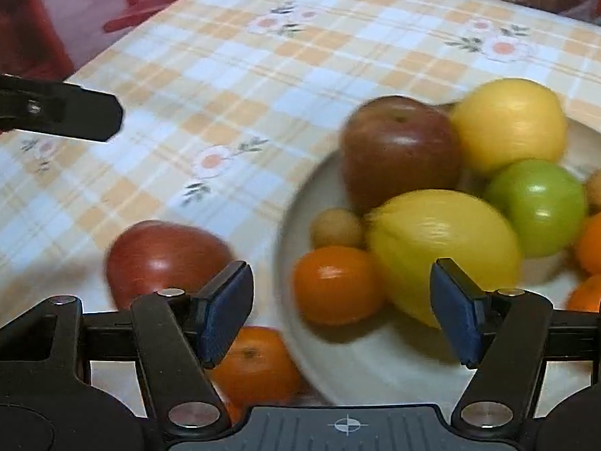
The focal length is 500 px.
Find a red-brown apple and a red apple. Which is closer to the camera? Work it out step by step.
Red-brown apple: at (402, 153), depth: about 21.7 cm
Red apple: at (164, 259), depth: about 19.6 cm
Depths: 19.6 < 21.7
Answer: red apple
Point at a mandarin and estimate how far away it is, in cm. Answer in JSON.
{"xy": [258, 366], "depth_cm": 18.4}
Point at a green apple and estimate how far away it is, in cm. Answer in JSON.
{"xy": [541, 203], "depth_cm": 20.2}
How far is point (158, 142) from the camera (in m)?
0.345
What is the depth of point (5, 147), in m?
0.379
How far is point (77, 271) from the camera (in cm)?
26.8
